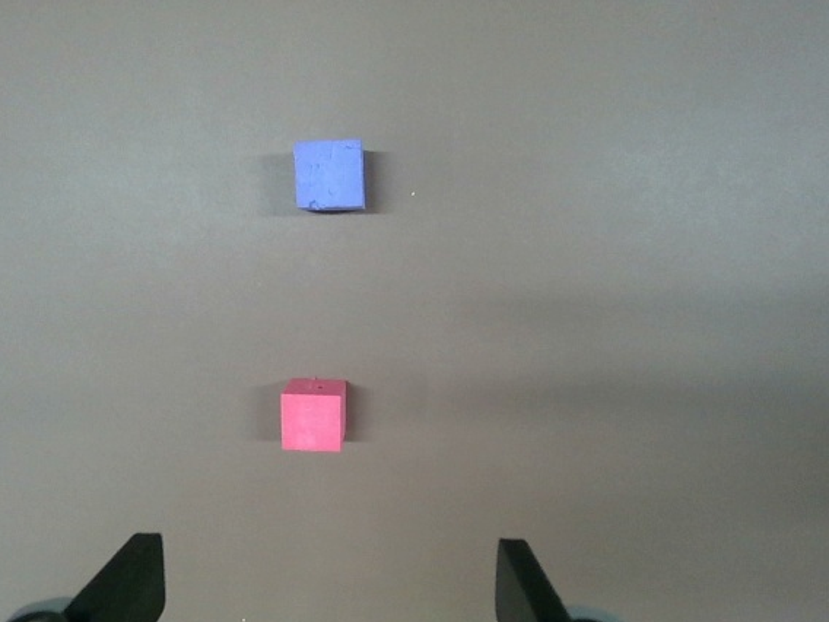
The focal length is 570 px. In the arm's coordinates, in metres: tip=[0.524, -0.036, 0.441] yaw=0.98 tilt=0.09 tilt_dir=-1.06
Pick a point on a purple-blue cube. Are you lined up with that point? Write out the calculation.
Purple-blue cube: pixel (332, 175)
Where the gripper would land: (373, 345)
Offset right in the image ≈ -0.033 m
Offset up in the image ≈ 0.166 m
Image right, in the arm's axes = (cos(yaw), sin(yaw)) = (cos(0.98), sin(0.98)) = (0.557, 0.830)
Image up, in the arm's axes = (-sin(yaw), cos(yaw)) = (-0.830, 0.557)
Move = offset right * image right + offset up * image up = -0.033 * (0.557, 0.830) + 0.166 * (-0.830, 0.557) = (-0.156, 0.065) m
Target = tip + move = (0.524, -0.036) + (-0.156, 0.065) = (0.368, 0.029) m
Distance to move = sqrt((-0.156)^2 + 0.065^2) = 0.169 m
Lined up (within 0.02 m)? 0.169 >= 0.02, so no
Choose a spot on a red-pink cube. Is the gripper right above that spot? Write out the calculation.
Red-pink cube: pixel (314, 415)
Where the gripper would land: (373, 345)
Offset right in the image ≈ -0.058 m
Offset up in the image ≈ -0.062 m
Image right, in the arm's axes = (cos(yaw), sin(yaw)) = (cos(0.98), sin(0.98)) = (0.557, 0.830)
Image up, in the arm's axes = (-sin(yaw), cos(yaw)) = (-0.830, 0.557)
Move = offset right * image right + offset up * image up = -0.058 * (0.557, 0.830) + (-0.062) * (-0.830, 0.557) = (0.019, -0.083) m
Target = tip + move = (0.524, -0.036) + (0.019, -0.083) = (0.543, -0.119) m
Distance to move = sqrt(0.019^2 + (-0.083)^2) = 0.085 m
Lined up (within 0.02 m)? 0.085 >= 0.02, so no
